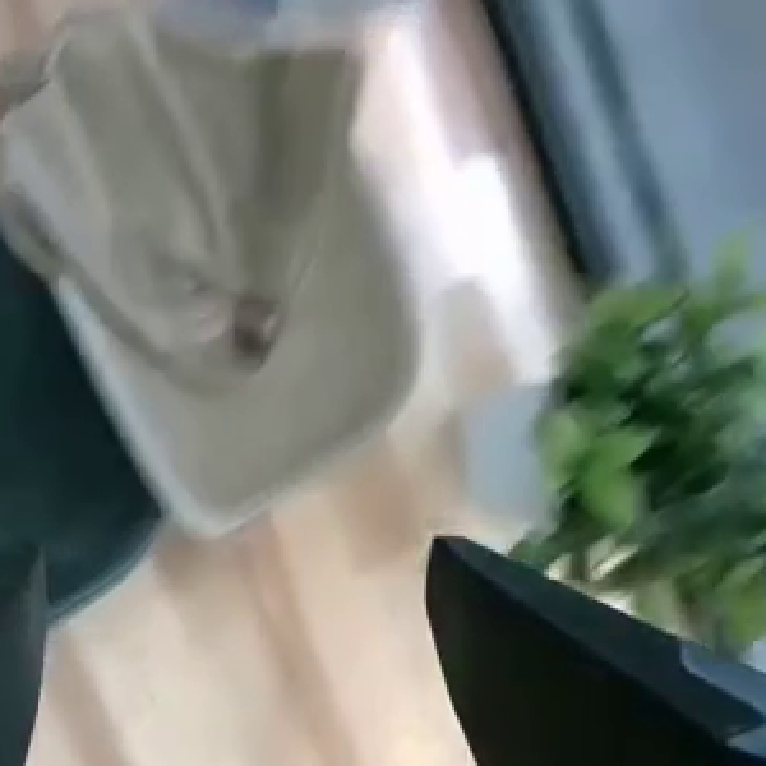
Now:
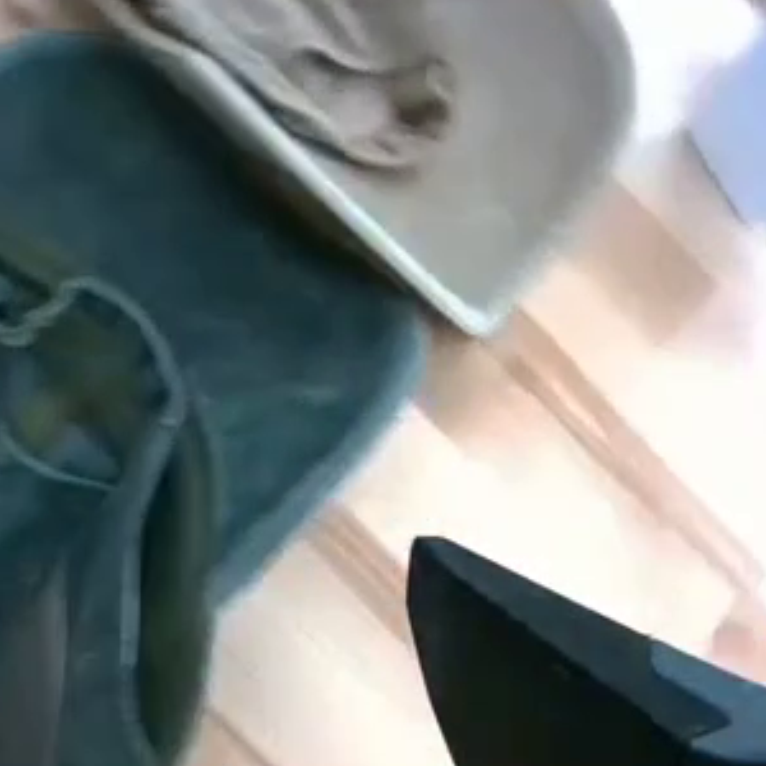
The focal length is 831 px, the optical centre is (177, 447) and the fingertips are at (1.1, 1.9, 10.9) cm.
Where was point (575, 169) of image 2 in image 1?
[359, 420]
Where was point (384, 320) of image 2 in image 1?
[144, 503]
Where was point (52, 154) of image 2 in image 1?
out of view
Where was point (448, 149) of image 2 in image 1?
[257, 377]
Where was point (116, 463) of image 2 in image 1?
out of view
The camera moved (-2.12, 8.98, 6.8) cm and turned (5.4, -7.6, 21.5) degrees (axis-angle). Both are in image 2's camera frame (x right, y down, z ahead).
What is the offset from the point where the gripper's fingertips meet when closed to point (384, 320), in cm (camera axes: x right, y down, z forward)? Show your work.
In image 1: (144, 503)
Lens distortion: small
Without the rotation = (144, 503) rotated by (-5.4, 7.6, -21.5) degrees = (290, 569)
Disparity in y = 569 - 320 = 249 px
Pixels from centre = 569 - 447 = 122 px
Depth = (focal length × move down - pixels from centre × move ahead) / disparity = (831 × 8.98 - 122 × 6.8) / 249 = (7462.38 - 829.6) / 249 = 6632.78 / 249 = 26.6 cm
Right of the camera = (x - centre x) × depth / focal length = (384 - 177) × 26.6 / 831 = 6.6 cm
Down from the camera = (y - centre y) × depth / focal length = (320 - 447) × 26.6 / 831 = -4.1 cm
From the fingertips = (right, down, depth) - fingertips = (6.6, -4.1, 26.6) - (1.1, 1.9, 10.9) = (5.5, -6.0, 15.7) cm
Between the fingers? no
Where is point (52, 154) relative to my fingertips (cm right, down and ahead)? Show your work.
In image 1: out of view, so can't triangulate
Estimated depth ≈ 26.2 cm
Right of the camera = (x - centre x) × depth / focal length = (52 - 177) × 26.2 / 831 = -3.9 cm
Down from the camera = (y - centre y) × depth / focal length = (154 - 447) × 26.2 / 831 = -9.2 cm
From the fingertips = (right, down, depth) - fingertips = (-3.9, -9.2, 26.2) - (1.1, 1.9, 10.9) = (-5.0, -11.1, 15.3) cm
Between the fingers? no
